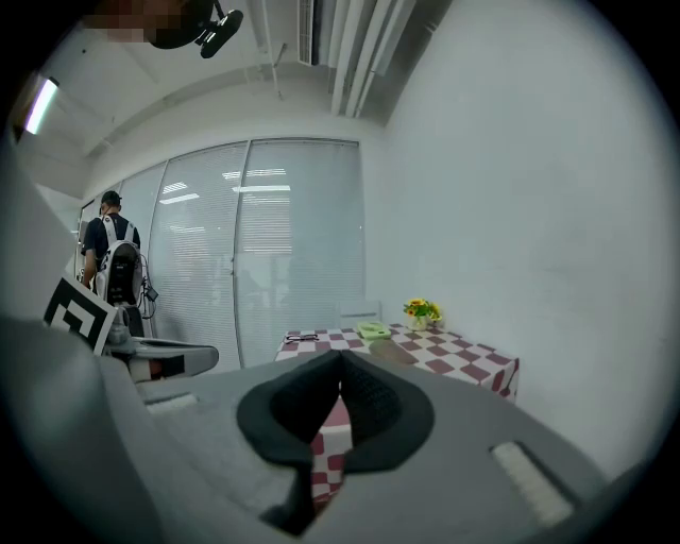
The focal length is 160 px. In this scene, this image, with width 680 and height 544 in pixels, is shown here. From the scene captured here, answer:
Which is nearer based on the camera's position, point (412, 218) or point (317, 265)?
point (412, 218)

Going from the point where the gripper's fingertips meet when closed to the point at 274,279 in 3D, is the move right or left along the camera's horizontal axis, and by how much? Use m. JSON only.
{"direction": "left", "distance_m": 0.519}

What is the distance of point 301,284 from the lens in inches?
48.99

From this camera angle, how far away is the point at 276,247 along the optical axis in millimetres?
1224

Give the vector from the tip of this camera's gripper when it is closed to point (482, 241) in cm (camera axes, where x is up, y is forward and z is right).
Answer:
(17.6, 41.4, 58.2)

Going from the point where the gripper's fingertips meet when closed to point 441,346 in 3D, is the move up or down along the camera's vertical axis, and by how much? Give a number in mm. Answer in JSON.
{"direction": "down", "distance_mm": 243}

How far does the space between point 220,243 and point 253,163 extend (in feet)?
2.62

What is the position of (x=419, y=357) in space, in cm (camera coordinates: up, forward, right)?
(-29.5, 48.4, 26.9)

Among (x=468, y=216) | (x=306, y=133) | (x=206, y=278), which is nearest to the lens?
(x=468, y=216)

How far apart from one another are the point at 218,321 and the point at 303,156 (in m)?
1.64

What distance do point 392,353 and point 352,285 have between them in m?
0.86

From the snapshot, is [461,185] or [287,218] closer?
[461,185]

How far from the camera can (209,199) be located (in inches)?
44.42

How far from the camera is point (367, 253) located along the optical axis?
4.280ft

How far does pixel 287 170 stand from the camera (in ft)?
4.10

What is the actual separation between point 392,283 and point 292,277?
808 mm

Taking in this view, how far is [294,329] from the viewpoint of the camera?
1225 mm

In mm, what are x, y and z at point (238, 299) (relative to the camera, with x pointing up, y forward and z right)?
(-220, 1165, -833)

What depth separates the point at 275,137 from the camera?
1199mm

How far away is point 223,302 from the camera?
1.14 metres

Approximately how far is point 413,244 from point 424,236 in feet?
0.38

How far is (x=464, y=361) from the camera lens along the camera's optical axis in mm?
405

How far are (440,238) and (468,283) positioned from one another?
285 mm

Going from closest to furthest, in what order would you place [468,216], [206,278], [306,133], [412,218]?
[468,216]
[412,218]
[206,278]
[306,133]

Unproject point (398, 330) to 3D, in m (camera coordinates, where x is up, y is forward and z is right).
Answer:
(-0.299, 0.761, 0.293)

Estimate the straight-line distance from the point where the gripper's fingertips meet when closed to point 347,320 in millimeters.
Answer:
1158
